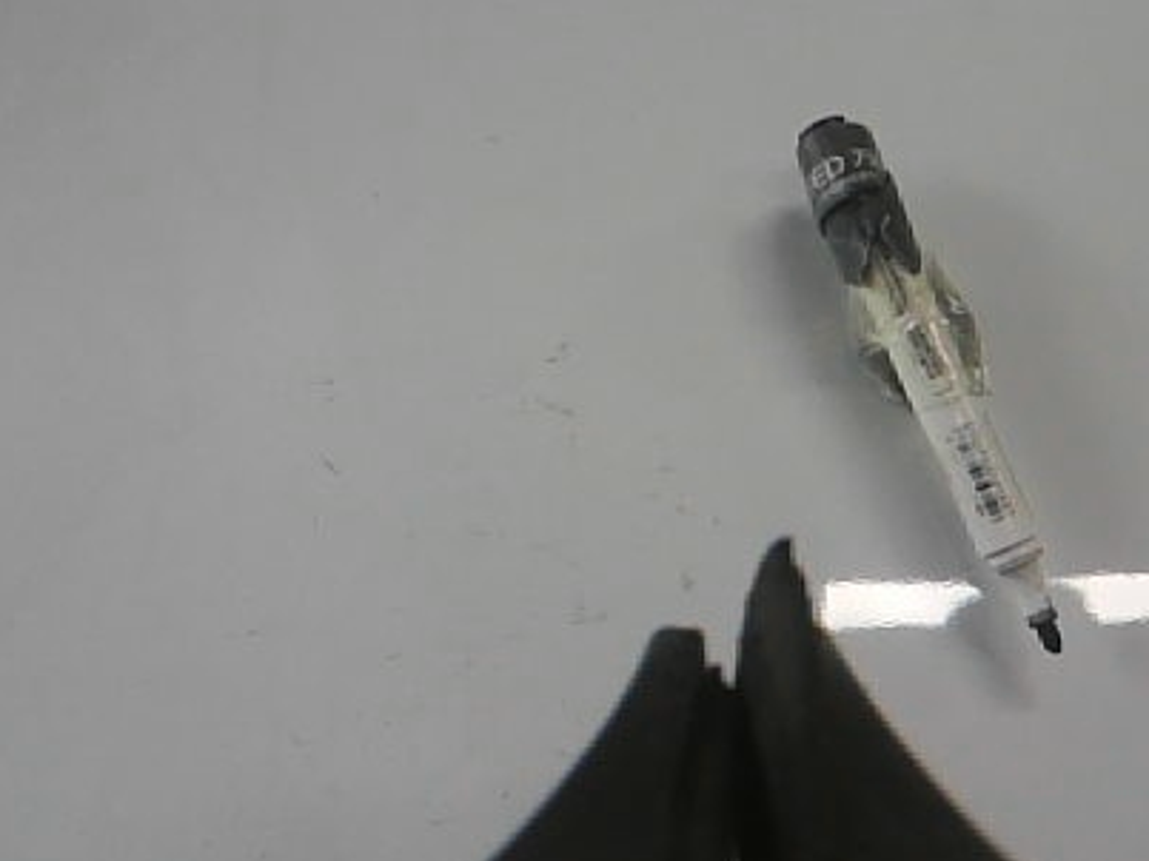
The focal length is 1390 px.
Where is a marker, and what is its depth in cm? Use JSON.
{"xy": [930, 369], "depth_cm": 32.7}
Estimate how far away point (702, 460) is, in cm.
34.6
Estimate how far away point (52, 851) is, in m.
0.326
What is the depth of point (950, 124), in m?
0.363
